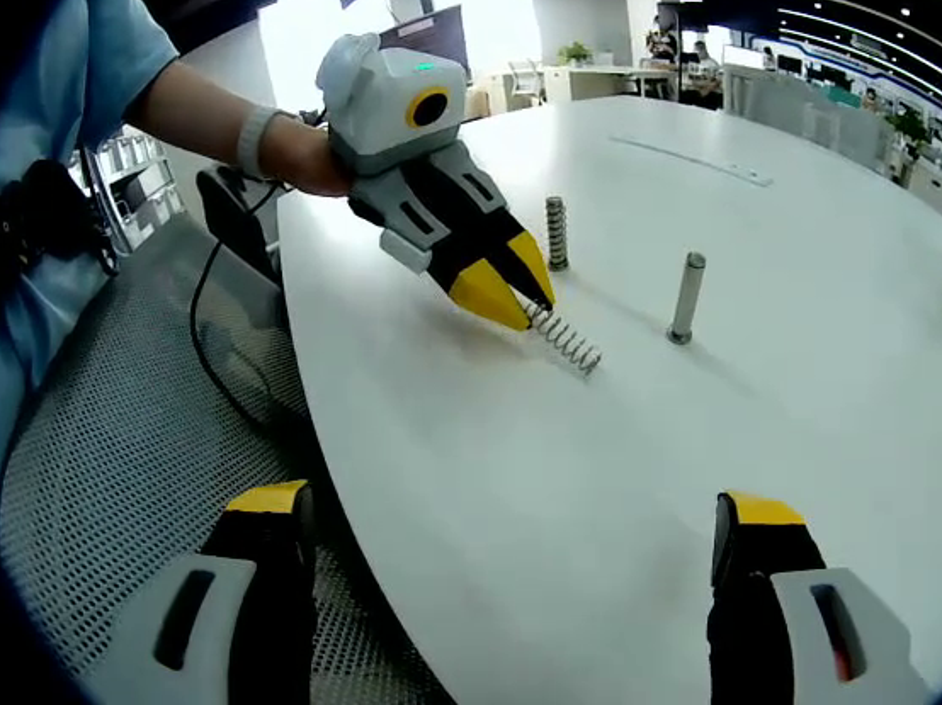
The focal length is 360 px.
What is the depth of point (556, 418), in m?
0.184
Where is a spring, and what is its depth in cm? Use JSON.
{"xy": [550, 327], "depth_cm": 21.1}
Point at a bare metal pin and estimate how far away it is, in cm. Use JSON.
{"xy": [679, 332], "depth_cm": 20.6}
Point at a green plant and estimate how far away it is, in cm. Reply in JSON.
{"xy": [577, 51], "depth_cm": 351.8}
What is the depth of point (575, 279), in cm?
27.1
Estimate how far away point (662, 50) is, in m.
2.927
